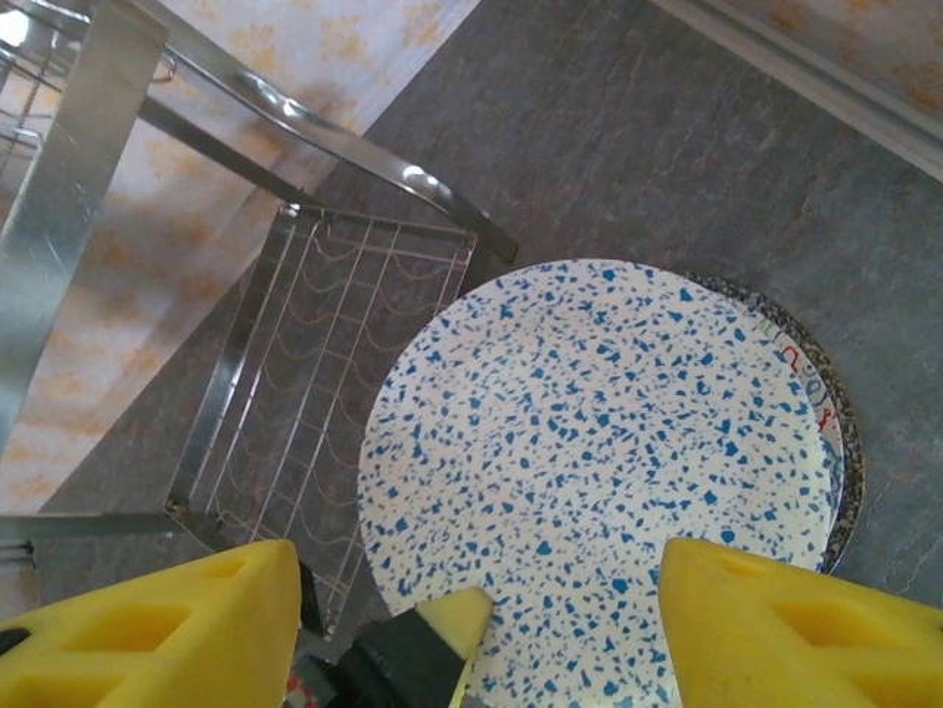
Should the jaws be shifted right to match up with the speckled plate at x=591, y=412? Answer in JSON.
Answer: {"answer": true}
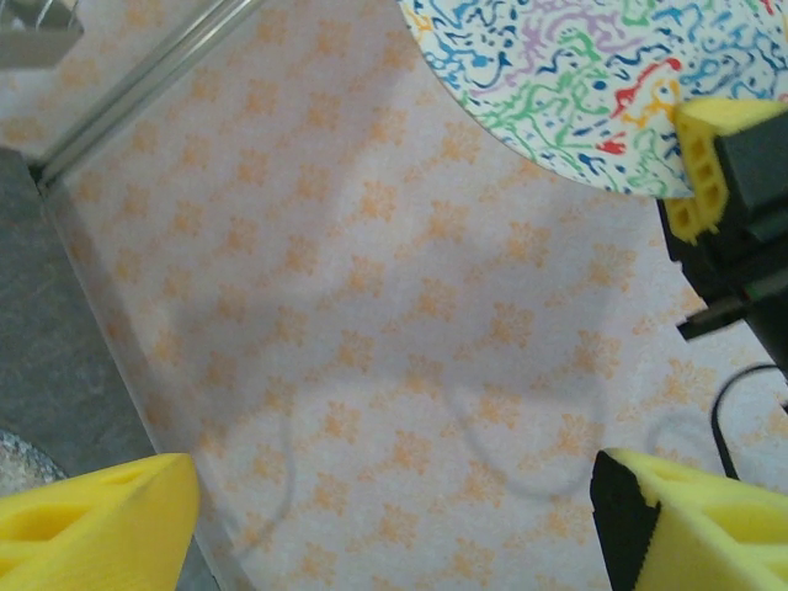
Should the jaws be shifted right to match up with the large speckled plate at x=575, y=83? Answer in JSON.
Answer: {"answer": true}
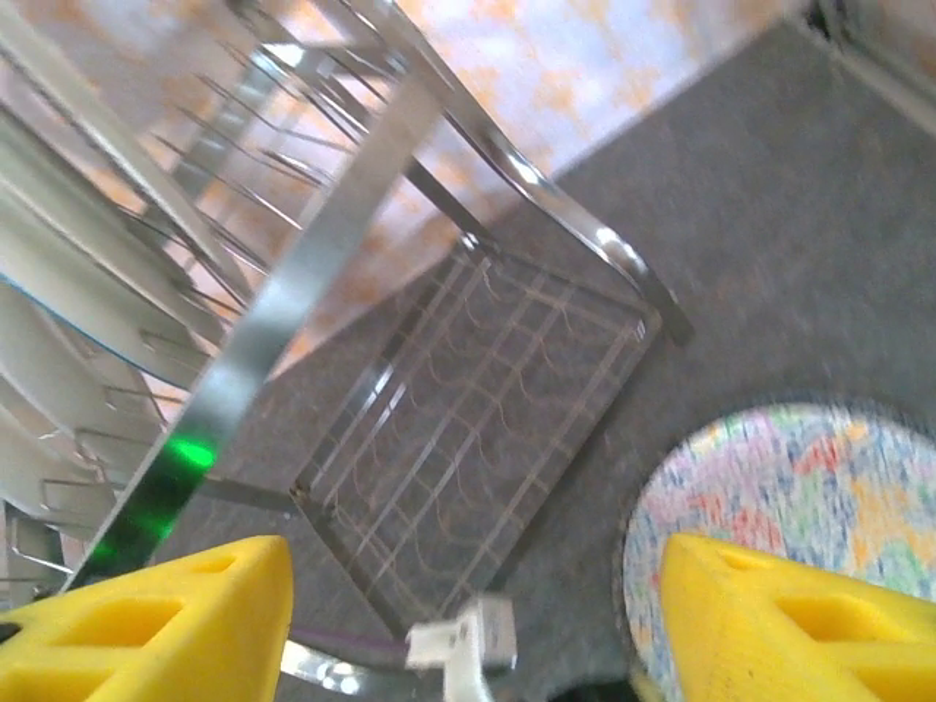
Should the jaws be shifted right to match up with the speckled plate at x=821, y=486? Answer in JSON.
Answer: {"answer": true}
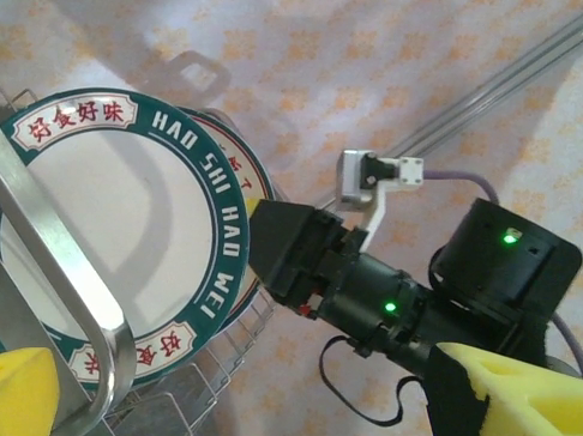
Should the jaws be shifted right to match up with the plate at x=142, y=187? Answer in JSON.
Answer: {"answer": false}
